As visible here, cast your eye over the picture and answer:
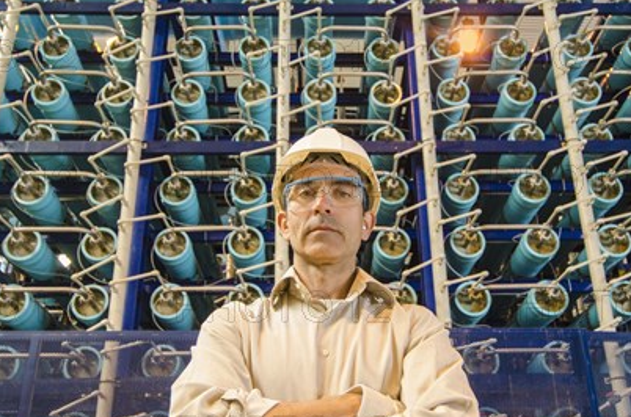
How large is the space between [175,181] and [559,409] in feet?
6.68

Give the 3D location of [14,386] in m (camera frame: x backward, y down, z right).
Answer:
(-2.03, 0.56, -0.94)

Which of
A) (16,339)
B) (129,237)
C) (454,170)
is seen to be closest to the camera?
(16,339)

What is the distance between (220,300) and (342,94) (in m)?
1.63

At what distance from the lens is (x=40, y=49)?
11.2ft

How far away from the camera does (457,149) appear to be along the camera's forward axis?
3059 millimetres

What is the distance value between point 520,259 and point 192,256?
1546 mm

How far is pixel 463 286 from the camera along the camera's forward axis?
113 inches

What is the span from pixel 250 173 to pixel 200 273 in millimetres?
754

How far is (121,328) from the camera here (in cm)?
266

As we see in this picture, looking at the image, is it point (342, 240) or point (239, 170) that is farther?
point (239, 170)

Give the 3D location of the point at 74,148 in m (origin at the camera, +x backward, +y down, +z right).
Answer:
(-3.10, -0.29, -1.14)

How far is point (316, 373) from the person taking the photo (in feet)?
4.05

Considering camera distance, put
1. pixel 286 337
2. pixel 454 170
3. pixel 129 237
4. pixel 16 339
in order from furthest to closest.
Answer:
pixel 454 170 > pixel 129 237 > pixel 16 339 > pixel 286 337

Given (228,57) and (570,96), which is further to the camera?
(228,57)

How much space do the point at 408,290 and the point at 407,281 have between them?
207 mm

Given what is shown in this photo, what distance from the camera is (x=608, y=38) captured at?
12.6 feet

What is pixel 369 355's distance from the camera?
4.09 feet

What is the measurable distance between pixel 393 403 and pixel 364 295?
286mm

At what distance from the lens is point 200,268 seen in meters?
3.71

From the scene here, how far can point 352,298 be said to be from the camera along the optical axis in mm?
1325

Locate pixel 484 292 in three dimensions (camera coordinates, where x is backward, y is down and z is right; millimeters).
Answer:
(-2918, 382, 767)

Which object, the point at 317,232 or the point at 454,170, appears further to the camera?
the point at 454,170
